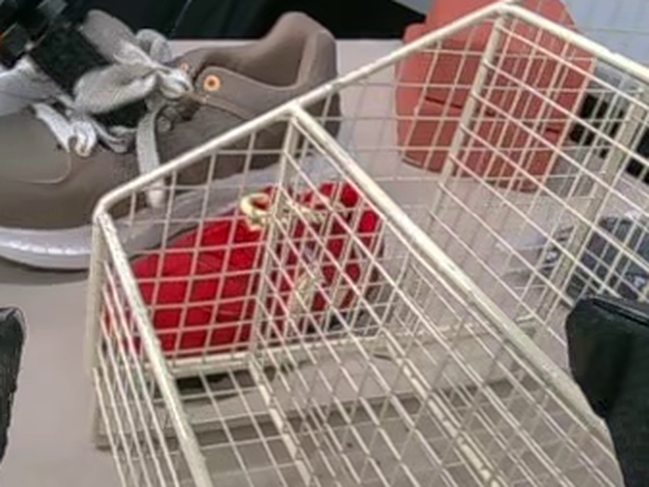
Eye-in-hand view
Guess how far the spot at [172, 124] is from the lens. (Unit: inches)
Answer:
14.3
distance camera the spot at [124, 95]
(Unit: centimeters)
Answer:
34.3
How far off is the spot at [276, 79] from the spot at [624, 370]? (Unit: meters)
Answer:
0.349
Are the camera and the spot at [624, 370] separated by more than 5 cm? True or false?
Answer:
True.
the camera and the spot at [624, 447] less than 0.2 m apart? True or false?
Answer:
True.
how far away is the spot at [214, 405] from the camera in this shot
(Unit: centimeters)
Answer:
30.3
